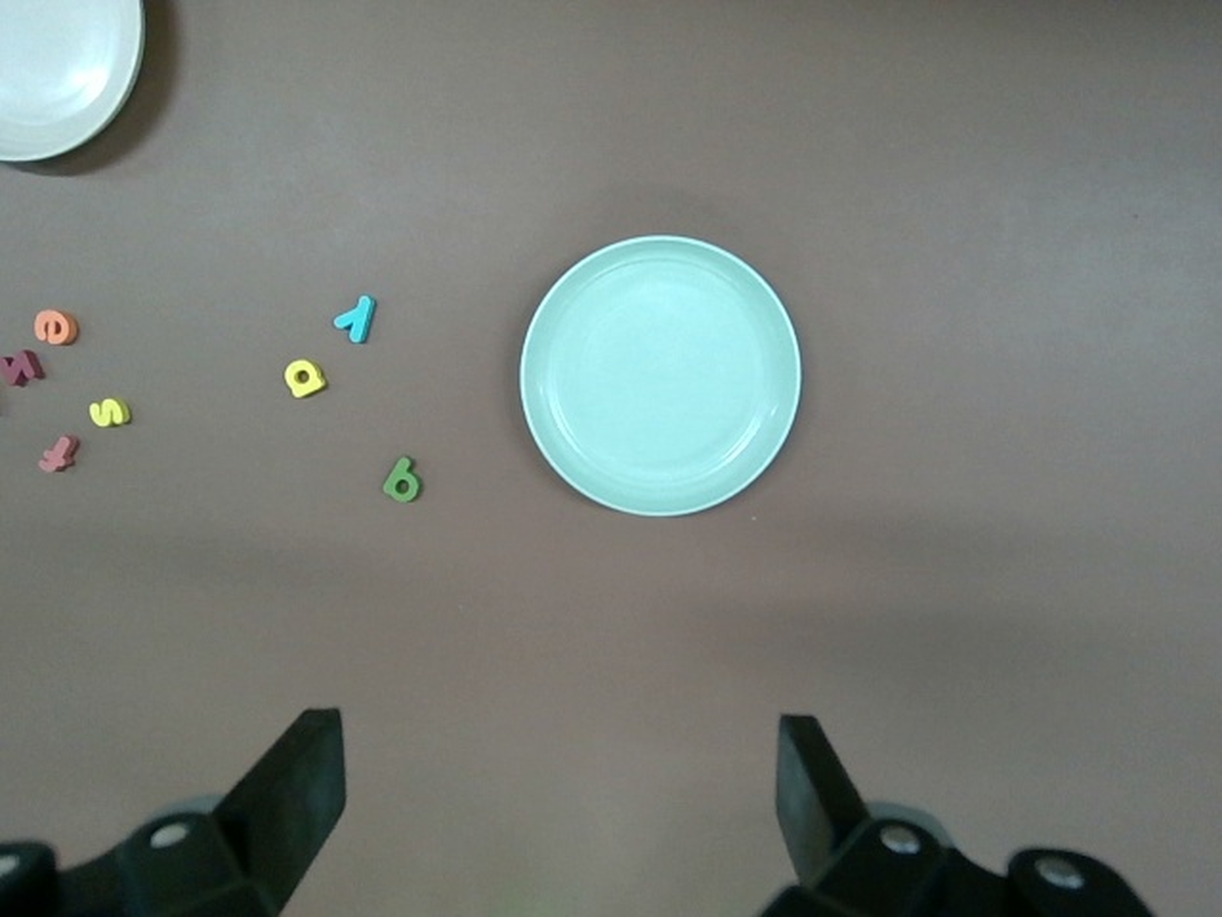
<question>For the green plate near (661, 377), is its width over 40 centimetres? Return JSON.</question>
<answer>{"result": false}</answer>
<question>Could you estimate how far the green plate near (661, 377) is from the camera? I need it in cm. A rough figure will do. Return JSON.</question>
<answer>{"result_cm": 54}</answer>
